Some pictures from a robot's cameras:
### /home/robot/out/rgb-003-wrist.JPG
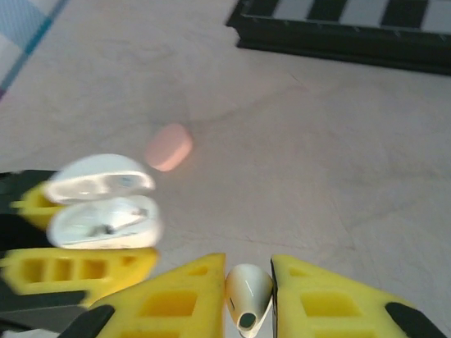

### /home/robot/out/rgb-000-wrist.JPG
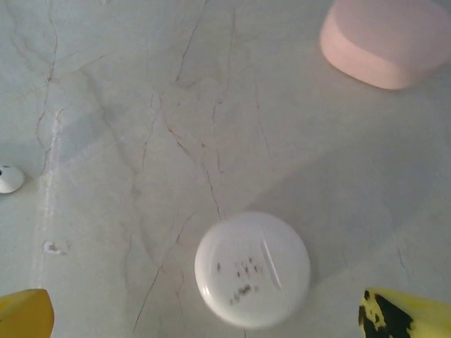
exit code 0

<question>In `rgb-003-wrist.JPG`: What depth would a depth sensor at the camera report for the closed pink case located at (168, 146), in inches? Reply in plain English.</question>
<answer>The distance between the camera and the closed pink case located at (168, 146) comes out to 15 in.</answer>
